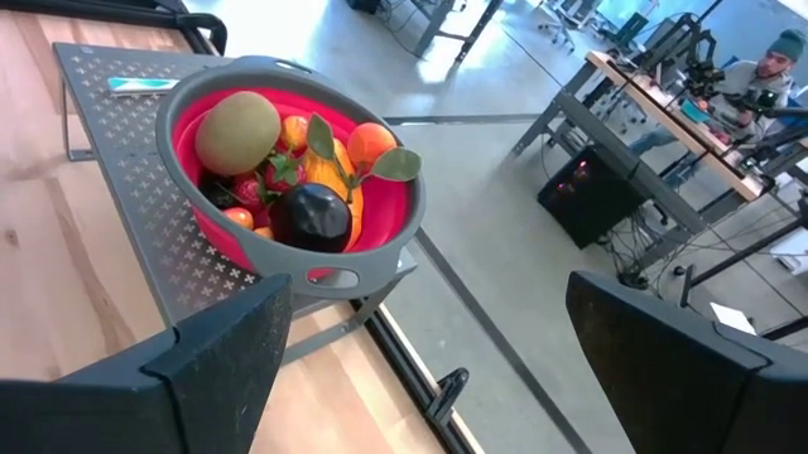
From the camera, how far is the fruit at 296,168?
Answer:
33.2 cm.
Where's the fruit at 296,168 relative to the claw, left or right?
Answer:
Left.
